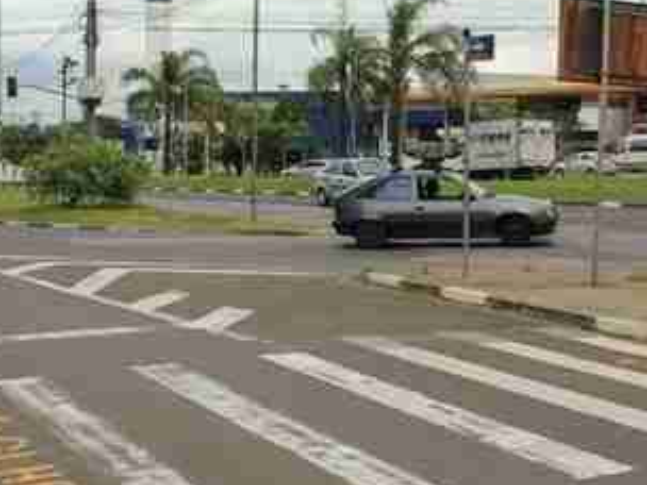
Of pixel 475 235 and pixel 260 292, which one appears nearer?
pixel 260 292

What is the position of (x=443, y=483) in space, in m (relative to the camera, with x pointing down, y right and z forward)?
(1.27, 0.63, 7.40)

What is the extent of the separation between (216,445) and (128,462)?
59cm

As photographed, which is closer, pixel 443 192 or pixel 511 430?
pixel 511 430

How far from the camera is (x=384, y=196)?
26.0 meters

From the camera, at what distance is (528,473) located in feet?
24.8

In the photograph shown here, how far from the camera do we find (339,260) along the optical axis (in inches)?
919

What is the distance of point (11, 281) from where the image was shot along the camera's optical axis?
64.7 ft

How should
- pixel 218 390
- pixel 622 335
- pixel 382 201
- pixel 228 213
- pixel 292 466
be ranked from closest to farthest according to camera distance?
pixel 292 466
pixel 218 390
pixel 622 335
pixel 382 201
pixel 228 213

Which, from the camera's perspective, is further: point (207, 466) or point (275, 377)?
point (275, 377)

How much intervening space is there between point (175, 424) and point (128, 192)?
31386 mm

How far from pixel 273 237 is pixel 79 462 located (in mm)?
21999

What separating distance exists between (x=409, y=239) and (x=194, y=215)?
11.8 meters

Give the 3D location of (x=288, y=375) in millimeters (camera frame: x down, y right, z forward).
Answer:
(1045, -273, 11137)

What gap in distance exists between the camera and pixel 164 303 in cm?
1685

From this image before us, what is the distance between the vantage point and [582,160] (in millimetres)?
76805

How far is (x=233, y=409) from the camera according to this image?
31.9 feet

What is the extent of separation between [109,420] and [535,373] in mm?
3489

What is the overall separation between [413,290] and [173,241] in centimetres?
1119

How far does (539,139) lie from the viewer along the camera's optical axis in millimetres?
67403

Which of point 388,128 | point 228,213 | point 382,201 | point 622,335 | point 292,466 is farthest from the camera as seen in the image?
point 388,128

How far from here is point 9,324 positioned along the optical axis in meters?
14.8

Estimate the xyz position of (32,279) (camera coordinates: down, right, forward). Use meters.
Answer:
(0.52, -4.06, 20.08)
